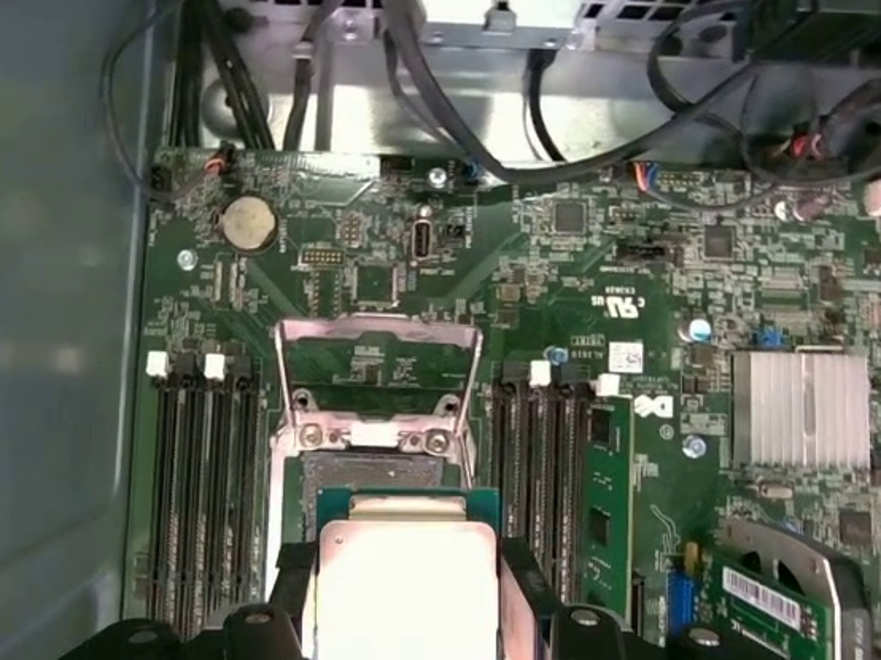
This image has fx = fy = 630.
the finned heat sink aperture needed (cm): 4.5
